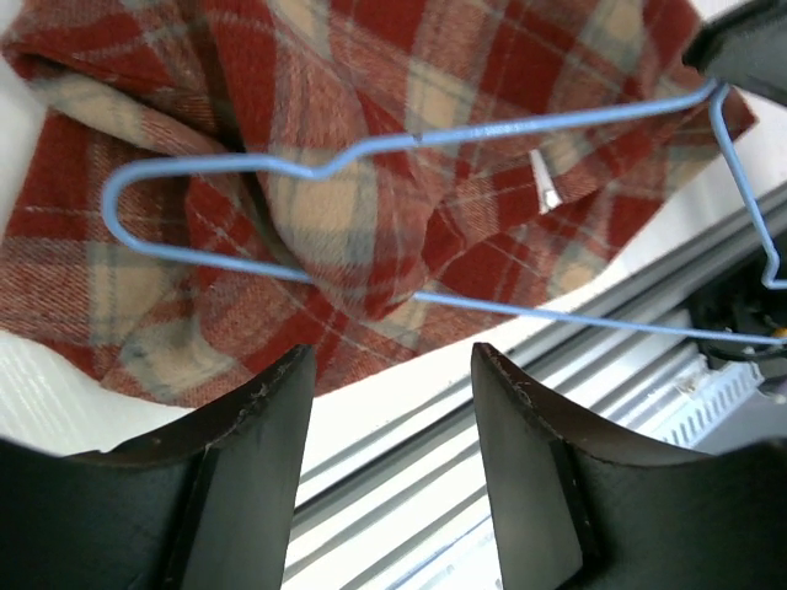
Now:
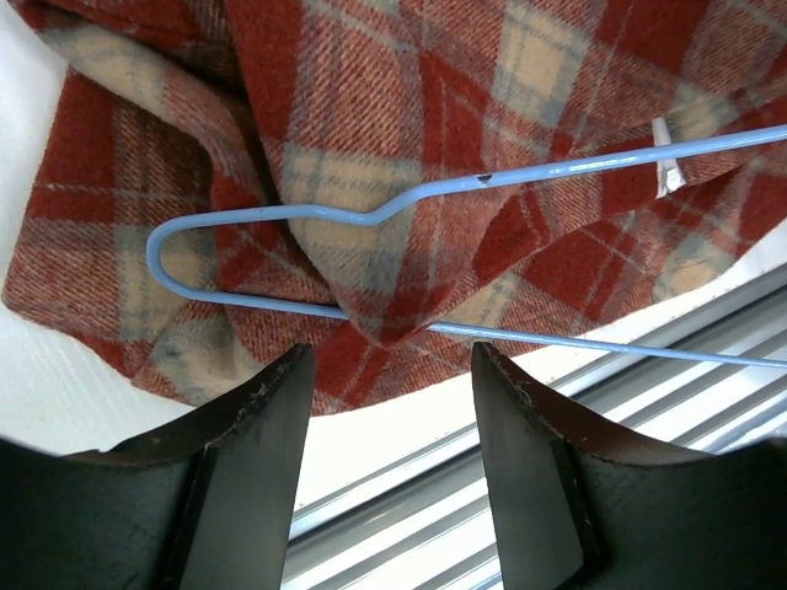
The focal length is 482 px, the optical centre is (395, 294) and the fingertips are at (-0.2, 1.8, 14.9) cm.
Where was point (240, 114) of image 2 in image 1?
[208, 139]
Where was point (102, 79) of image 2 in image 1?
[84, 116]
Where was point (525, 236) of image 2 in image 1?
[452, 239]
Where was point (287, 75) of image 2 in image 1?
[267, 90]
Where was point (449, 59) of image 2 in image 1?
[373, 98]
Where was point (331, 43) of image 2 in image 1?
[299, 66]
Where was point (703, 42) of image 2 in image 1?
[561, 94]
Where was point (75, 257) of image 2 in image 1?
[50, 270]
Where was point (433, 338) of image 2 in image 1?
[369, 336]
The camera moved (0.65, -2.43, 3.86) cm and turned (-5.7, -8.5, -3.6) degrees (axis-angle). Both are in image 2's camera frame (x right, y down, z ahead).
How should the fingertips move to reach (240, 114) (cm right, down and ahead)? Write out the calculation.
Match in image 1: (208, 139)
Lens distortion: small
With the camera's turn undone = (208, 139) rotated by (5.7, 8.5, 3.6) degrees = (292, 83)
Disparity in x = 292 - 240 = 52 px
Pixels from centre = 292 - 395 = -103 px
Depth = (focal length * move right - pixels from centre * move ahead) / disparity = (482 * 0.65 - (-103) * 3.86) / 52 = (313.3 - (-397.58)) / 52 = 710.88 / 52 = 13.7 cm
Right of the camera = (x - centre x) * depth / focal length = (240 - 395) * 13.7 / 482 = -4.4 cm
Down from the camera = (y - centre y) * depth / focal length = (114 - 294) * 13.7 / 482 = -5.1 cm
Offset = (right, down, depth) - fingertips = (-4.4, -5.1, 13.7) - (-0.2, 1.8, 14.9) = (-4.2, -6.9, -1.2) cm
If I closed now, would that point be between the fingertips? no
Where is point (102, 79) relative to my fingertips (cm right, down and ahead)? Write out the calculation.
Match in image 1: (84, 116)
Lens distortion: small
With the camera's turn undone = (84, 116) rotated by (5.7, 8.5, 3.6) degrees = (179, 59)
Disparity in x = 179 - 102 = 77 px
Pixels from centre = 179 - 395 = -216 px
Depth = (focal length * move right - pixels from centre * move ahead) / disparity = (482 * 0.65 - (-216) * 3.86) / 77 = (313.3 - (-833.76)) / 77 = 1147.06 / 77 = 14.9 cm
Right of the camera = (x - centre x) * depth / focal length = (102 - 395) * 14.9 / 482 = -9.1 cm
Down from the camera = (y - centre y) * depth / focal length = (79 - 294) * 14.9 / 482 = -6.6 cm
Offset = (right, down, depth) - fingertips = (-9.1, -6.6, 14.9) - (-0.2, 1.8, 14.9) = (-8.9, -8.4, 0.0) cm
If I closed now, would that point be between the fingertips? no
